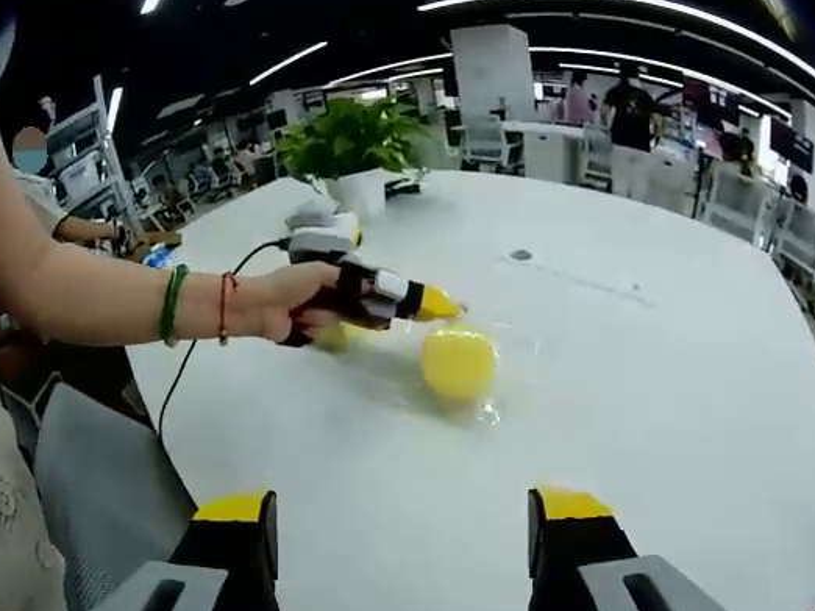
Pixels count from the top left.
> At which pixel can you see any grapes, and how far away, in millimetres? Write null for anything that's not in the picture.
null
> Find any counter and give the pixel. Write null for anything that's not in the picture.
(651, 386)
